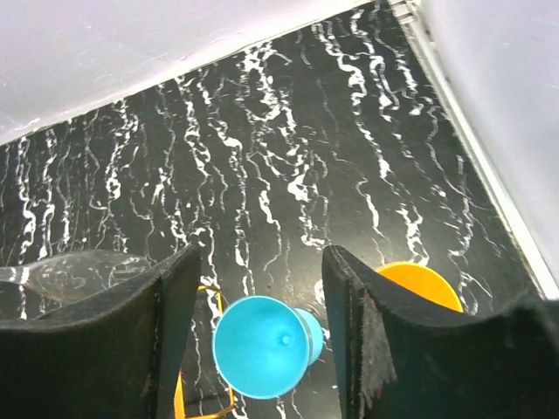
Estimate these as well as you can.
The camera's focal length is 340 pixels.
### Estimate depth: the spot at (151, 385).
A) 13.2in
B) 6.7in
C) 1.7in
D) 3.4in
D

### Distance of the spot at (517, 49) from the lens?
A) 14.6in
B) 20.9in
A

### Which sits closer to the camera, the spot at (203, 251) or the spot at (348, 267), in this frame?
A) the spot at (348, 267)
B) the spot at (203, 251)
A

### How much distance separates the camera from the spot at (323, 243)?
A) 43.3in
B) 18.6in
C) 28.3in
B

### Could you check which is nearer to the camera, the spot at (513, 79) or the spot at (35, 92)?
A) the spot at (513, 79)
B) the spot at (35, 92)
A

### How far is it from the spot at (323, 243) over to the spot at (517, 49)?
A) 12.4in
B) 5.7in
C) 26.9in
A

